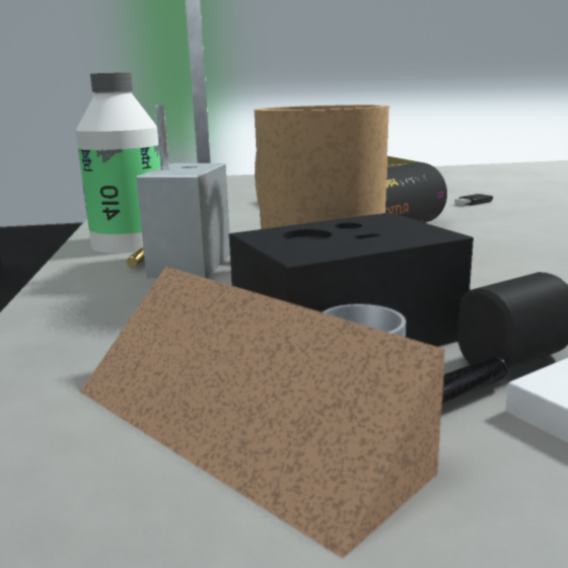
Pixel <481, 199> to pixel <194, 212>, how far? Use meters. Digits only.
0.341
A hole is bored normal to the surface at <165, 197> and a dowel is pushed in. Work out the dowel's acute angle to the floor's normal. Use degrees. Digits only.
90
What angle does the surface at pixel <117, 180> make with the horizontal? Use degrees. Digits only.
90
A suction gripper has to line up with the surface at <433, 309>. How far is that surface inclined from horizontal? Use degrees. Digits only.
90
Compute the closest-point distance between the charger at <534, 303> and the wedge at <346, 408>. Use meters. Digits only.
0.070
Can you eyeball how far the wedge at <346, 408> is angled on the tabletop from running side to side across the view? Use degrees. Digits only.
44
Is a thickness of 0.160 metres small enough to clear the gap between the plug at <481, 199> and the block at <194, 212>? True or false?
true
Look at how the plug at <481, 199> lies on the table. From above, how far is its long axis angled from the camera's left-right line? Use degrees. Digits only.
33
